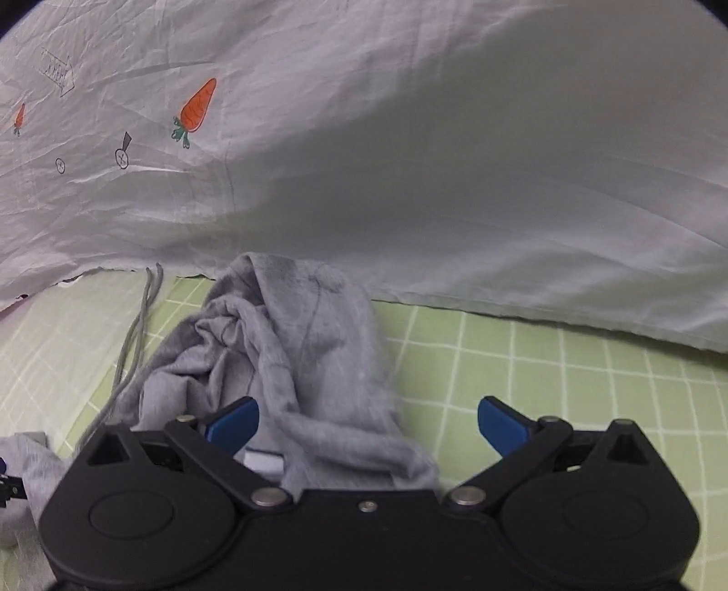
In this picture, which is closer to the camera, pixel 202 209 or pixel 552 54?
pixel 552 54

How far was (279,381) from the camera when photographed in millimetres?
168

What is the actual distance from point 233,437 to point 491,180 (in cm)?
20.1

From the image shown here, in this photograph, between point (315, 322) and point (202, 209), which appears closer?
point (315, 322)

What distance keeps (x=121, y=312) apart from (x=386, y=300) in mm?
298

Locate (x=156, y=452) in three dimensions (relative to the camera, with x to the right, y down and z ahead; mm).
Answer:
(-58, 37, 73)

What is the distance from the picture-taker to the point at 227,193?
0.881 ft

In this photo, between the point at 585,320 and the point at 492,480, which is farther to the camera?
the point at 585,320

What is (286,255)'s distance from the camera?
0.304m

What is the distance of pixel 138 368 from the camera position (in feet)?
0.798

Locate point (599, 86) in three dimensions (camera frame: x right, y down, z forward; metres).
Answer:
(0.123, -0.124, 0.120)

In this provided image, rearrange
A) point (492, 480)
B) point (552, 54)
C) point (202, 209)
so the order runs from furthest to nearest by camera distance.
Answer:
point (202, 209), point (552, 54), point (492, 480)

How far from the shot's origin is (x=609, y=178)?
16.2 centimetres

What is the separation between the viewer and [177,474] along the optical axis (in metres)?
0.056

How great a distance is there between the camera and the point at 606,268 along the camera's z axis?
18.5 centimetres

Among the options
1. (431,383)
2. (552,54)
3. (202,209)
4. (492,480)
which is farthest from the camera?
(202,209)

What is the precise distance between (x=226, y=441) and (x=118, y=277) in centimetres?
41.6

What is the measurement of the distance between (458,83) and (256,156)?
157mm

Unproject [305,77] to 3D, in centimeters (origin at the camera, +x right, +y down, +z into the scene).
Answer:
(-4.1, -14.7, 16.8)

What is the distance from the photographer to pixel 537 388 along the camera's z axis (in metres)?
0.189

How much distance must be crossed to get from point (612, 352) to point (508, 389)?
0.090 meters

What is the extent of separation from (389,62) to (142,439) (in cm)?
20.3

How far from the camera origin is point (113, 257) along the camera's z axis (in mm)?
387
